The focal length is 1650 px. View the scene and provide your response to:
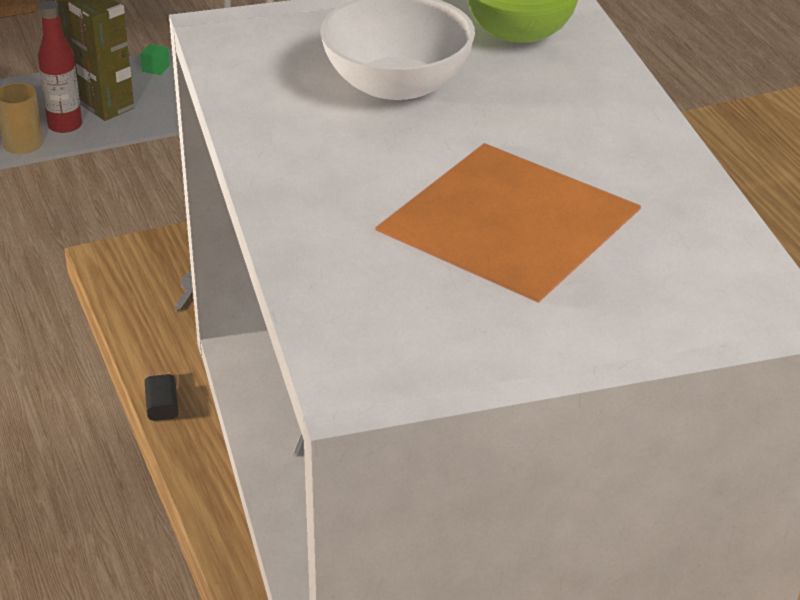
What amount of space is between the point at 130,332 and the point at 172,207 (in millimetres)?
1429

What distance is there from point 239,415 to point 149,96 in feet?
6.071

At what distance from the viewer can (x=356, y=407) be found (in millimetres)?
803

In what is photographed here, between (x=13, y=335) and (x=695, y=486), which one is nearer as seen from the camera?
(x=695, y=486)

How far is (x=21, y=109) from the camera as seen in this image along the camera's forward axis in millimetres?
2757

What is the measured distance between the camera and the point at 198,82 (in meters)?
1.040

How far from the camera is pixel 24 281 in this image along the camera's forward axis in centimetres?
254.5

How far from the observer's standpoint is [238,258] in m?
1.224

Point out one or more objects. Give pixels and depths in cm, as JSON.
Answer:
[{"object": "tile", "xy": [509, 221], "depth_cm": 92.1}]

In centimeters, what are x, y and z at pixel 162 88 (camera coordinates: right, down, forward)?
(-42.8, -38.2, 298.1)

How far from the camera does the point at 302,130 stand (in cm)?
99.7

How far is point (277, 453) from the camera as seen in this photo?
1164mm

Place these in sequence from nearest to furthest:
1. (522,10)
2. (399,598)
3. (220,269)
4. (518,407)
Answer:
1. (518,407)
2. (399,598)
3. (522,10)
4. (220,269)

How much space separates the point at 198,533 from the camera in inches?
44.36

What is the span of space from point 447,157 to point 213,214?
273 millimetres

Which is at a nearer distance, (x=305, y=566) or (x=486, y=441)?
(x=486, y=441)

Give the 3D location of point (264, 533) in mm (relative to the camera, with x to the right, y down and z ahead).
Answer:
(-90, 156, 1104)

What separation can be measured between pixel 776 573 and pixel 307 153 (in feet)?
1.196
